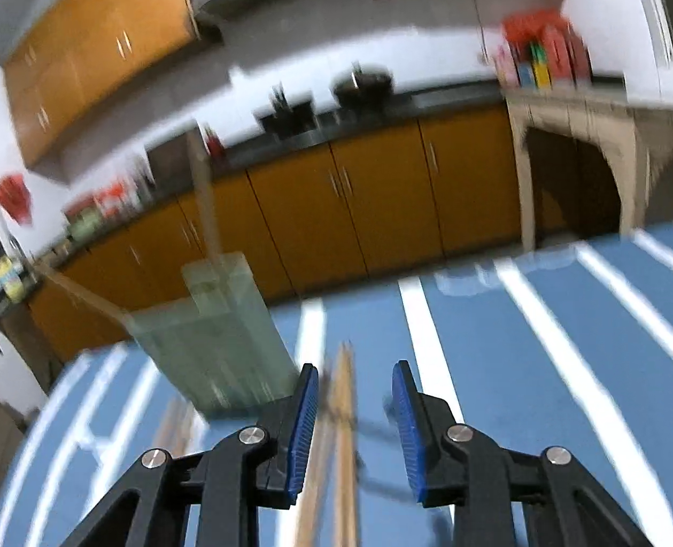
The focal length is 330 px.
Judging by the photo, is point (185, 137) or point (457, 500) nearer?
point (457, 500)

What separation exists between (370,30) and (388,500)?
2.02 m

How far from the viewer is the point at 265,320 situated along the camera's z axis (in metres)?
0.29

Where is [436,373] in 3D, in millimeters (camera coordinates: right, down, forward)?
(97, 97, 302)

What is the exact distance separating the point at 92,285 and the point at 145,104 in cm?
119.2

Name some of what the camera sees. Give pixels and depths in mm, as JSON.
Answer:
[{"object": "striped counter", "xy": [559, 370], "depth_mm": 249}, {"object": "green holder", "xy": [211, 338], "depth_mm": 260}]

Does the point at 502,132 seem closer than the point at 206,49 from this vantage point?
Yes

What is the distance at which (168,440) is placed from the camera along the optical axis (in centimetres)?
31.2

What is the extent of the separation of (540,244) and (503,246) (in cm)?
21.1

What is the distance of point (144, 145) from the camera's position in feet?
6.01

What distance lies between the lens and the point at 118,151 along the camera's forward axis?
1.84 m

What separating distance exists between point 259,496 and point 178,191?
1.61 meters

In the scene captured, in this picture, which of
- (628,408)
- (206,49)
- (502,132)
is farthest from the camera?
(206,49)

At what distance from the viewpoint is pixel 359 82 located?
1.33m

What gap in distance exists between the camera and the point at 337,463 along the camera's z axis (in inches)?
9.67

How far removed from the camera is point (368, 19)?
145.6cm

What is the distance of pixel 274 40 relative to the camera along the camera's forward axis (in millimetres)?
1534

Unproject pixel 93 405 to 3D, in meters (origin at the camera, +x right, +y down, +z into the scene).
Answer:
(-0.408, 0.210, 0.404)
